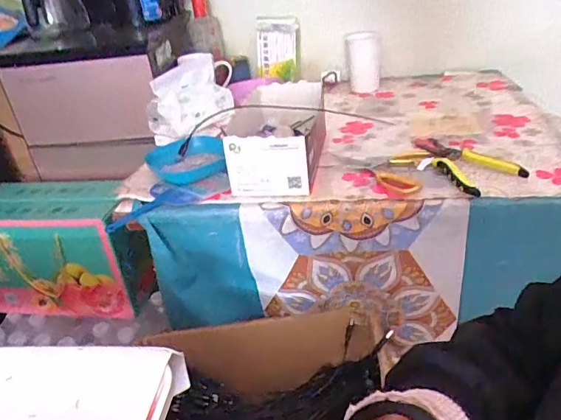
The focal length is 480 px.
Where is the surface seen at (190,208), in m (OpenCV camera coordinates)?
(-0.132, -0.003, 0.699)

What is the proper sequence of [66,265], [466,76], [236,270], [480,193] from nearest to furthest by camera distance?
[480,193] < [236,270] < [66,265] < [466,76]

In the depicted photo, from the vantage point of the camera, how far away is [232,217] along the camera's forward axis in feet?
2.258

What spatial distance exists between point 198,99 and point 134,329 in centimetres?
47.5

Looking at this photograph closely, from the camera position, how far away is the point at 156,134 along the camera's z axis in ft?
2.902

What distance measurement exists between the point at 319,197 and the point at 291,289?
167 millimetres

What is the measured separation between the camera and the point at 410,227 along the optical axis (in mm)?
675

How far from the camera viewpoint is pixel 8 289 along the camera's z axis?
96.0cm

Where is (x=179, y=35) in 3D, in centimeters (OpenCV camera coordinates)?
(-21.6, -37.4, 102.1)

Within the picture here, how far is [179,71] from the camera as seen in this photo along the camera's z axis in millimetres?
848

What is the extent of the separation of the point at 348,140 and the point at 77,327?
634mm

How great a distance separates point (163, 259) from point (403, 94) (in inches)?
23.67

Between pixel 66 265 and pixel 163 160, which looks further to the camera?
pixel 66 265

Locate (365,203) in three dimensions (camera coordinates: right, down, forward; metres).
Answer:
(0.120, -0.010, 0.672)

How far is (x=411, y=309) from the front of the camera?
0.751 metres

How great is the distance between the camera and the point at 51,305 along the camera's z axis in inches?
38.00

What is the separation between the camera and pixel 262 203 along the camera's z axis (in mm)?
693

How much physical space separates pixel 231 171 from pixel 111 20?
18.38 inches

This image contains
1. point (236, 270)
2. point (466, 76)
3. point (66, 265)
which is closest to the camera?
point (236, 270)

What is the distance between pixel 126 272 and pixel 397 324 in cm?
50.4

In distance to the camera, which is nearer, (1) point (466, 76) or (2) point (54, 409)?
(2) point (54, 409)

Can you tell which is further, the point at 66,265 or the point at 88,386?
the point at 66,265

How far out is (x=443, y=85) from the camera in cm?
103.1
